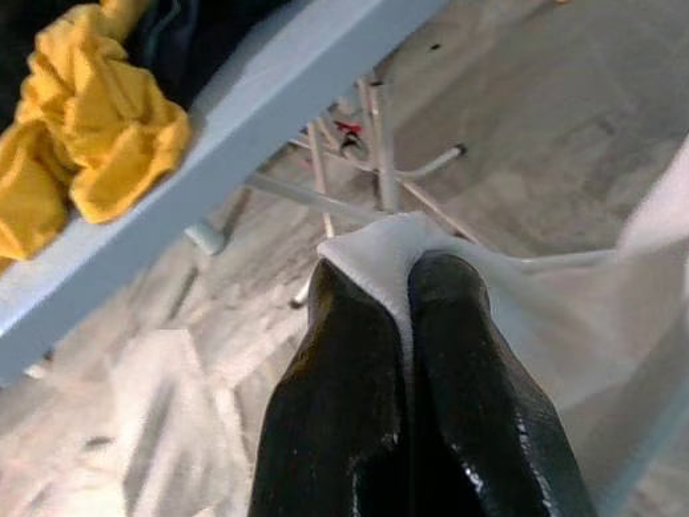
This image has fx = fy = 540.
[request] How far is the spot at pixel column 164, row 456 from where the picture was taken? Report lengths in cm. No need to be exact. Number only.
[reply] 131
[request] How far is the spot at pixel column 600, row 194 from where the picture was taken? Report lengths in cm. No need to be exact. Number only.
[reply] 106
[request] How far is the spot at pixel column 149, row 479 from where the picture was taken? Report lengths in cm. No need to be exact. Number only.
[reply] 129
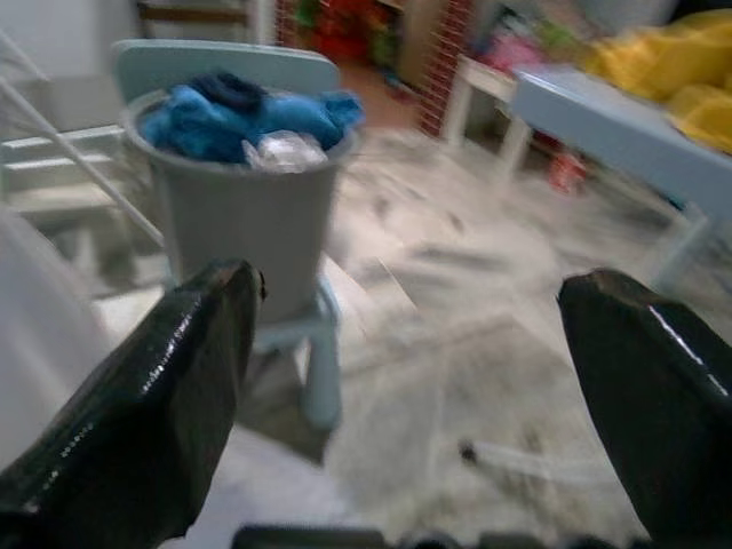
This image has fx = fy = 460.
[request] How far is the spot at pixel column 304, row 443 from where the picture was taken? Report lengths in cm. No need to be exact. Number only.
[reply] 89
[request] How far is the spot at pixel column 677, row 336 from where the picture was taken? Report lengths in cm. No need to be exact. Number only.
[reply] 7
[request] How far is the spot at pixel column 278, row 371 from where the picture was taken? Report lengths in cm. No need to be exact. Number only.
[reply] 100
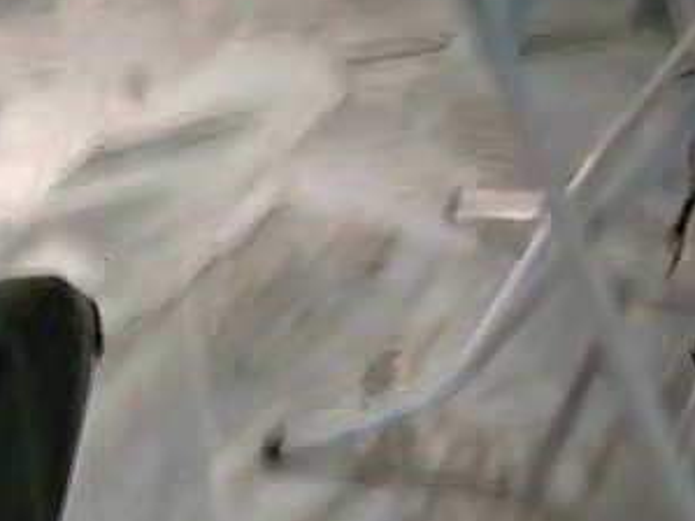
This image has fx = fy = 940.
[request] How far is the spot at pixel column 407, row 491 from where the picture was taken? Report lengths in cm. No need to be exact. Number only.
[reply] 96
[request] How far is the spot at pixel column 201, row 454 from where the picture was taken? Report lengths in cm. No need to be exact. Number only.
[reply] 102
[request] How far is the spot at pixel column 235, row 338 from where the picture was taken? Report lengths in cm. No need to be exact. Number only.
[reply] 116
